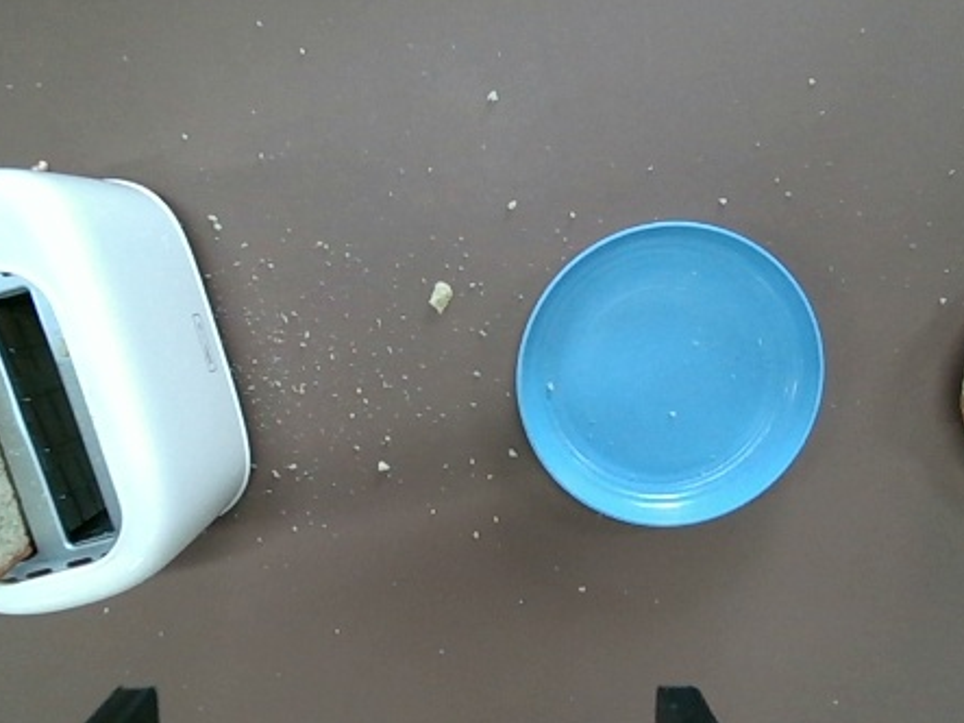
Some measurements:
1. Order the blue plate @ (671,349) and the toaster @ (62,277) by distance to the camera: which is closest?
The toaster.
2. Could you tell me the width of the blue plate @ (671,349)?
19.7 cm.
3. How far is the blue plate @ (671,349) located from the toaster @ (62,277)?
36.4 cm.
